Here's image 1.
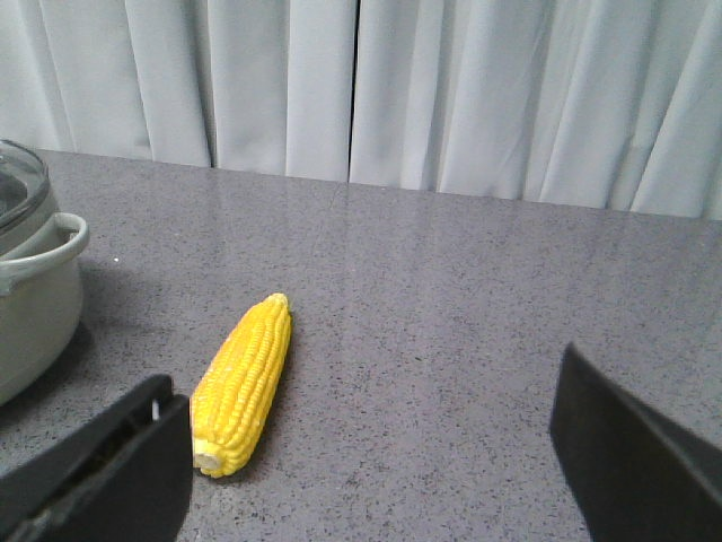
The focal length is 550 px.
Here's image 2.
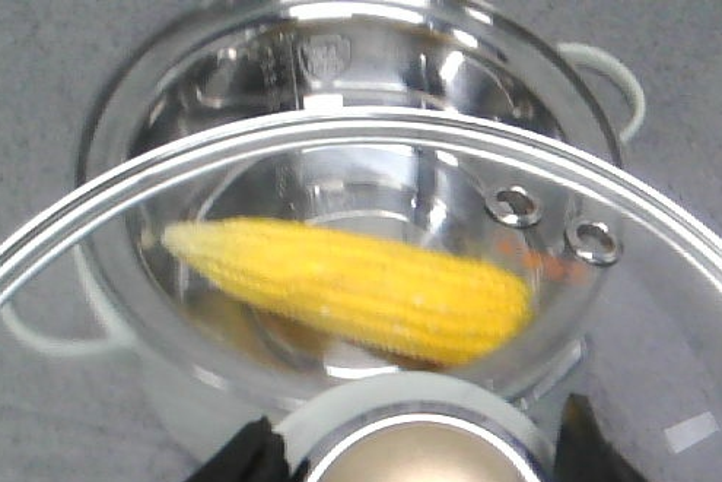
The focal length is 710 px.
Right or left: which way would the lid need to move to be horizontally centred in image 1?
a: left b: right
b

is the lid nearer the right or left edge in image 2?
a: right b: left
a

